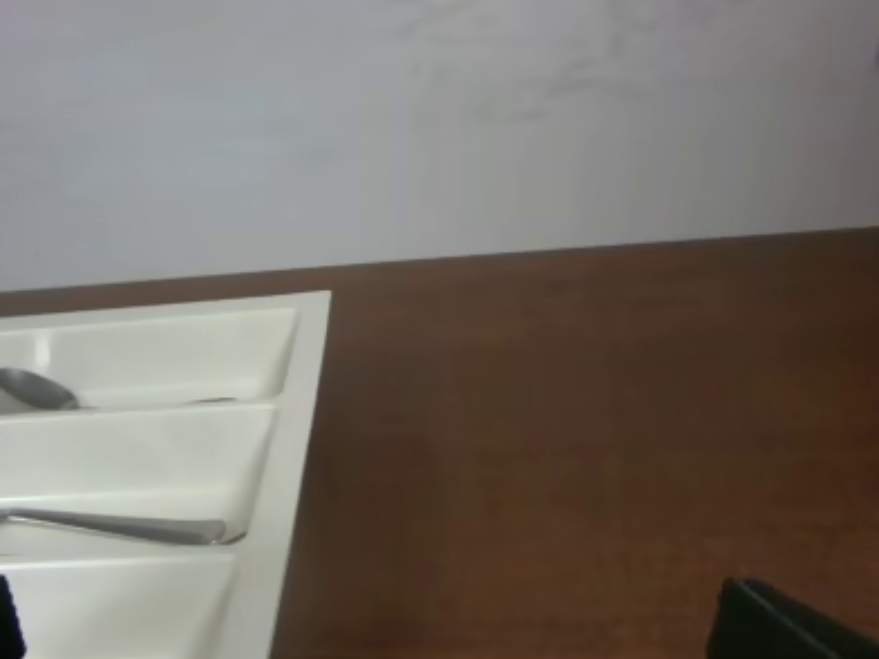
Q: does the gripper need to shift left to line up with the metal spoon at pixel x=16, y=392
A: yes
Q: Along the direction of approach, how far does the metal spoon at pixel x=16, y=392 lie ahead of the tips? In centimeters, please. Roughly is fine.
A: approx. 34 cm
